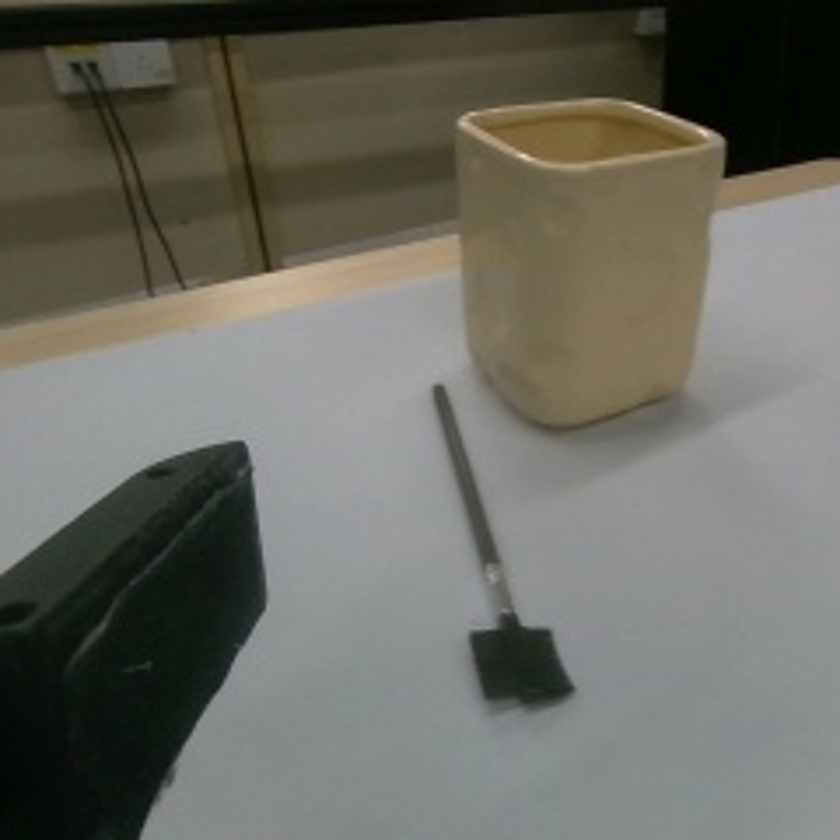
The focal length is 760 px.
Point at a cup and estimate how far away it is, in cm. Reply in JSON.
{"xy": [589, 257], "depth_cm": 25.8}
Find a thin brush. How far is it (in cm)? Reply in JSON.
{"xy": [488, 547], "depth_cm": 25.1}
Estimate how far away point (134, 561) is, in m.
0.07
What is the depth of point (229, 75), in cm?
127.9
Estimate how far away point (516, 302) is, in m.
0.28
